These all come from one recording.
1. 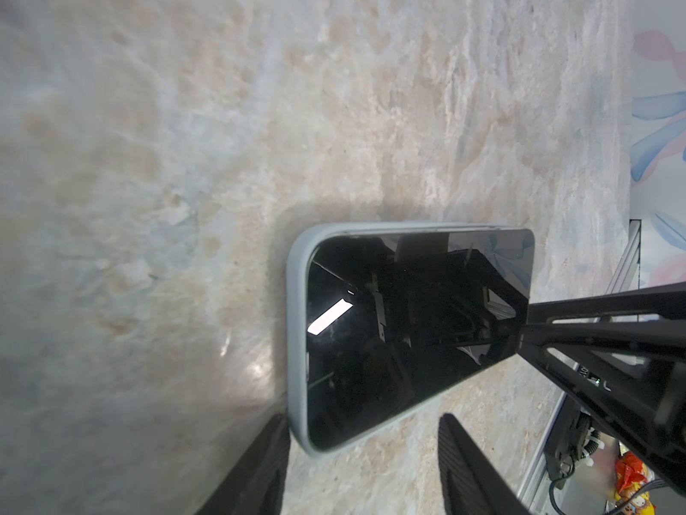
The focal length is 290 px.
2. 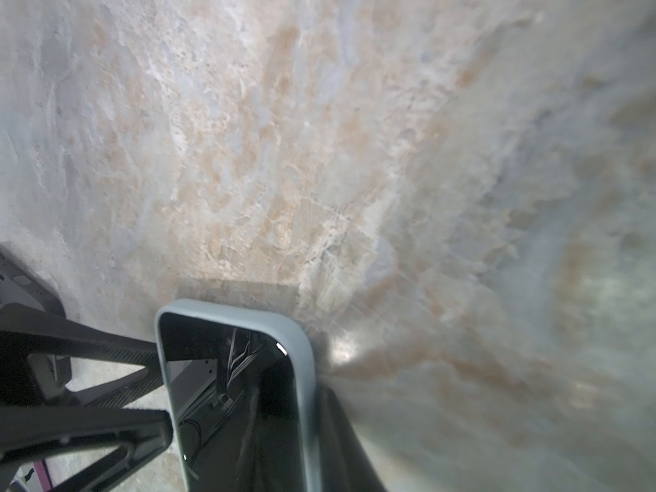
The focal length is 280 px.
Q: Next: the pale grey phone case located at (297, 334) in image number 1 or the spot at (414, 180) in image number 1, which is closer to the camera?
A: The pale grey phone case located at (297, 334) in image number 1 is in front.
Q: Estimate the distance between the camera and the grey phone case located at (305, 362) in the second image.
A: Around 8.8 centimeters.
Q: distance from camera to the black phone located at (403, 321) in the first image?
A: Looks like 10.6 centimeters.
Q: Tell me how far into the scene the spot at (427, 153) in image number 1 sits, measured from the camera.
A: Roughly 12.8 centimeters.
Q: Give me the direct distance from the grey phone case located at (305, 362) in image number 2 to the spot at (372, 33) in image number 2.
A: approx 8.9 centimeters
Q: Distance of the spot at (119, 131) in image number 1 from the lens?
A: About 6.9 centimeters from the camera.
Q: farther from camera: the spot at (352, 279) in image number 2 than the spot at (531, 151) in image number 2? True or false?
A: true
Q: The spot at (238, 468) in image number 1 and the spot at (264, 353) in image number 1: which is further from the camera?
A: That's the spot at (264, 353) in image number 1.
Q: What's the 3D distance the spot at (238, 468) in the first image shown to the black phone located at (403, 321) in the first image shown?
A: They're about 6.5 centimeters apart.
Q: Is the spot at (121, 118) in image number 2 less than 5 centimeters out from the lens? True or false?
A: false
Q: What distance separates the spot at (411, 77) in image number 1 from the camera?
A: Looks like 11.8 centimeters.
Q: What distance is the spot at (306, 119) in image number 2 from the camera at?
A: About 8.2 centimeters from the camera.
